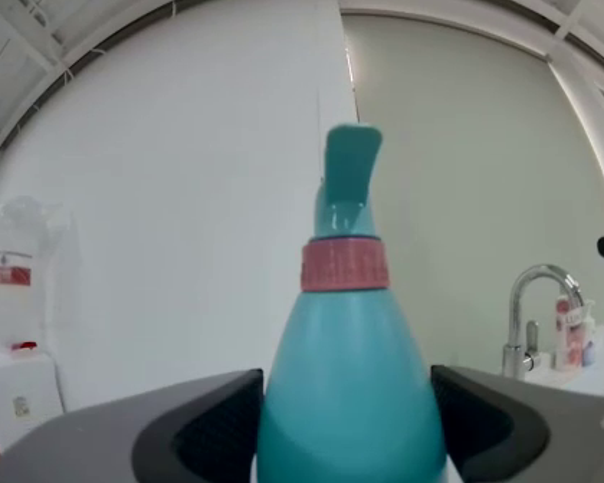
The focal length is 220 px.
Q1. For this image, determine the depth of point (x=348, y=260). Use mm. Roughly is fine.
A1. 70

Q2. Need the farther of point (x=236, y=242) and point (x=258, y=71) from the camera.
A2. point (x=258, y=71)

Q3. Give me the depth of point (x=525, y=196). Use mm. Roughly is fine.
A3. 536

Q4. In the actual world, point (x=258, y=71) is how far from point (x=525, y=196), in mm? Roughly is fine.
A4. 1028

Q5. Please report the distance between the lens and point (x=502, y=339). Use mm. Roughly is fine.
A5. 426

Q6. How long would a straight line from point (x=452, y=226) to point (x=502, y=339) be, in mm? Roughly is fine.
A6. 384

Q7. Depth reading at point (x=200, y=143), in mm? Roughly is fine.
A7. 579

